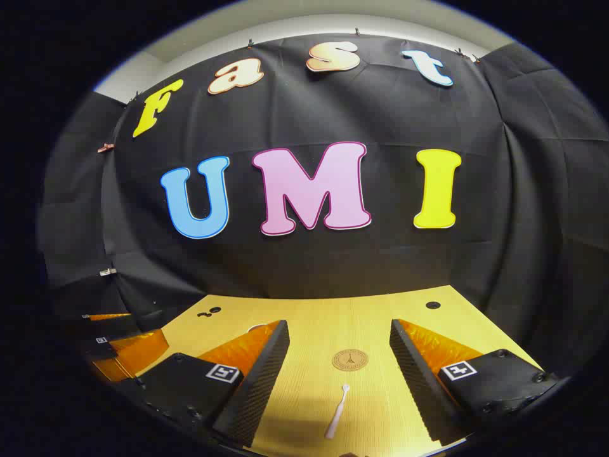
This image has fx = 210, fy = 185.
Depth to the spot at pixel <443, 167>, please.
About 21.0 inches from the camera.
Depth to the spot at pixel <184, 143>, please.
About 24.0 inches from the camera.
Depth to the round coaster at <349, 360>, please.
About 15.3 inches from the camera.
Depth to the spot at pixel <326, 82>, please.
About 20.4 inches from the camera.
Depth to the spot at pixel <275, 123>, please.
About 22.6 inches from the camera.
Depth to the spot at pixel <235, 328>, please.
About 23.1 inches from the camera.
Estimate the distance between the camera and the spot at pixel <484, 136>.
Estimated at 18.1 inches.
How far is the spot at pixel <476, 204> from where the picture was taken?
The depth is 21.0 inches.
